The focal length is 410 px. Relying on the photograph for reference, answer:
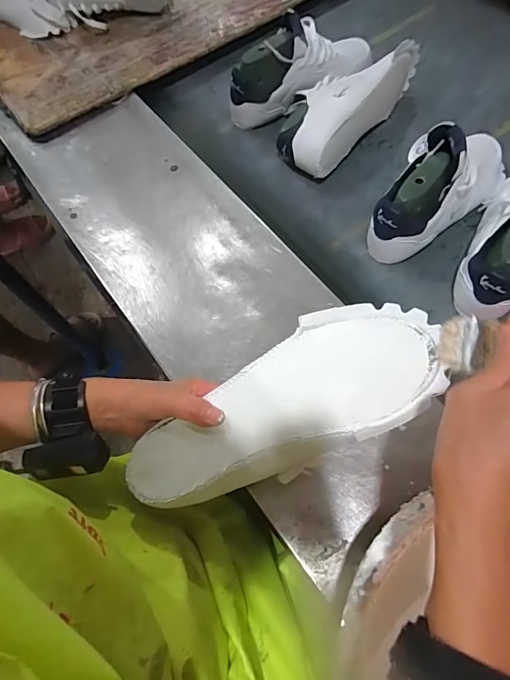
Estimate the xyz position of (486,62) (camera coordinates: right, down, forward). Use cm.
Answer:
(42.8, -51.2, 76.9)

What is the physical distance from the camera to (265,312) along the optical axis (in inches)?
21.58

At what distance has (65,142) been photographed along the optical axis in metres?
0.719

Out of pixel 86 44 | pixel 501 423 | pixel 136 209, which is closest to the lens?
pixel 501 423

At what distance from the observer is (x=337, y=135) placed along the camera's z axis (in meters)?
0.643

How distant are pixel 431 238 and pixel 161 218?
39.8 cm

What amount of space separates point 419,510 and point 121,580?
0.802 ft

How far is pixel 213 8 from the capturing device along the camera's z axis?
2.752 feet

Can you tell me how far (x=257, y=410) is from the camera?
35.5 centimetres

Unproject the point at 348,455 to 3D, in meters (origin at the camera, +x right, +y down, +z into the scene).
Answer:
(0.106, 0.131, 0.458)

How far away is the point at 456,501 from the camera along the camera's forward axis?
0.213 meters

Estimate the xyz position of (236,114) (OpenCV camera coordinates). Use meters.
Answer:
(-0.031, -0.390, 0.724)

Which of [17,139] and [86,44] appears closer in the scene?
[17,139]

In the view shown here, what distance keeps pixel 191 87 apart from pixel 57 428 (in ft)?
2.277

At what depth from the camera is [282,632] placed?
397 millimetres

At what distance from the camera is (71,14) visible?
2.620ft

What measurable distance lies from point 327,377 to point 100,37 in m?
0.841

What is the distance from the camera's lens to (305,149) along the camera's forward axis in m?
0.644

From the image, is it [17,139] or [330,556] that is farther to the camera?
[17,139]

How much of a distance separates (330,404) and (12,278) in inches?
31.28

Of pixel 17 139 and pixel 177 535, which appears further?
pixel 17 139

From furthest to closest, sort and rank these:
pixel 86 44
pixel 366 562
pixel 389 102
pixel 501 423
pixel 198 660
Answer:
1. pixel 86 44
2. pixel 389 102
3. pixel 366 562
4. pixel 198 660
5. pixel 501 423

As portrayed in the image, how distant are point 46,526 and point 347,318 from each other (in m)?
0.266
